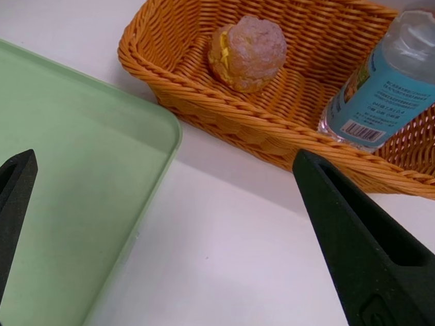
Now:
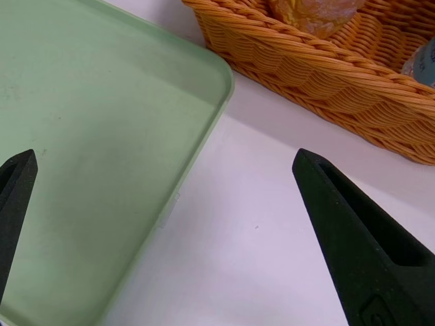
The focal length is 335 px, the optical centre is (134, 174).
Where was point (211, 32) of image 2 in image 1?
[158, 93]
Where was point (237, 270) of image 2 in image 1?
[191, 298]
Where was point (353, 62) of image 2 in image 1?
[268, 119]
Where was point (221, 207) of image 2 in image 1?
[175, 243]
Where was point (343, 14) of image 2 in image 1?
[267, 73]
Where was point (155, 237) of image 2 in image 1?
[118, 273]
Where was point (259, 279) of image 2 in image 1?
[210, 305]
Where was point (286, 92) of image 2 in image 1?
[227, 138]
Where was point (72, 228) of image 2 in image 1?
[44, 269]
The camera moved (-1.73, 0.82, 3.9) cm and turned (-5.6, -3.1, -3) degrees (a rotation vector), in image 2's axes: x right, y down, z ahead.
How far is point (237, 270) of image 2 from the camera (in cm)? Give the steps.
Match in image 1: (191, 298)
Lens distortion: small
Without the rotation = (191, 298) rotated by (5.6, 3.1, 3) degrees = (202, 266)
Disparity in x = 202 - 237 = -35 px
Pixels from centre = 202 - 134 = 68 px
Depth = (focal length * move right - pixels from centre * move ahead) / disparity = (335 * (-1.73) - 68 * 3.9) / (-35) = (-579.55 - 265.2) / (-35) = -844.75 / (-35) = 24.1 cm
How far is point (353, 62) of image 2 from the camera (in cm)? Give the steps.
Match in image 1: (268, 119)
Lens distortion: small
Without the rotation = (268, 119) rotated by (5.6, 3.1, 3) degrees = (296, 91)
Disparity in x = 296 - 353 = -57 px
Pixels from centre = 296 - 134 = 162 px
Depth = (focal length * move right - pixels from centre * move ahead) / disparity = (335 * (-1.73) - 162 * 3.9) / (-57) = (-579.55 - 631.8) / (-57) = -1211.35 / (-57) = 21.3 cm
